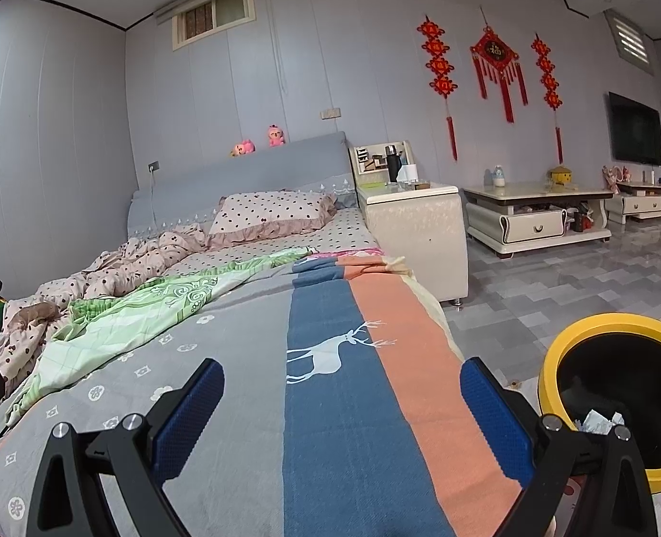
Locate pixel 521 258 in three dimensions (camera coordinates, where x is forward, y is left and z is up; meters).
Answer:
(1.786, -1.364, 0.081)

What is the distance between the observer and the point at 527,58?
5.916 feet

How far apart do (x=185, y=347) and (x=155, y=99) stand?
2.762 m

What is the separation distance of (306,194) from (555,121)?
101.19 inches

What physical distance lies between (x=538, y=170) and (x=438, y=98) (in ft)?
3.928

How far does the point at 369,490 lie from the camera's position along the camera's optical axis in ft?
0.625

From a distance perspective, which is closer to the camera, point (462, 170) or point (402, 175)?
point (402, 175)

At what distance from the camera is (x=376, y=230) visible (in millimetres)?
1296

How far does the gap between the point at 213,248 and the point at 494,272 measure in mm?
1766

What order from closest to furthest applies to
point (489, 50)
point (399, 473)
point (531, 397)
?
point (399, 473) < point (531, 397) < point (489, 50)

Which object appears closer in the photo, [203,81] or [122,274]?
[122,274]

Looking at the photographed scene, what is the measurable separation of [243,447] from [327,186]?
1.878m

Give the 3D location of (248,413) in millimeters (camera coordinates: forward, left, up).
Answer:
(328, 105, -181)

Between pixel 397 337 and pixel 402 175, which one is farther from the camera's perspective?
pixel 402 175

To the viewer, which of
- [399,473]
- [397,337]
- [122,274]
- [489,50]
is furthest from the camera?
[489,50]

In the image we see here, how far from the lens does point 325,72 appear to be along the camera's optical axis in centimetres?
204.6

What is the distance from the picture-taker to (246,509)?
19.0 cm

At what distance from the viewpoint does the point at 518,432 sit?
57 mm

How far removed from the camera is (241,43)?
1.945m

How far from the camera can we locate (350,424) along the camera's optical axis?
0.899ft

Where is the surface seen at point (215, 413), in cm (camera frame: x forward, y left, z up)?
(33.6, 15.6, -19.1)

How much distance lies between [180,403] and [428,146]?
2548mm

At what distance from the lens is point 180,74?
6.669 ft
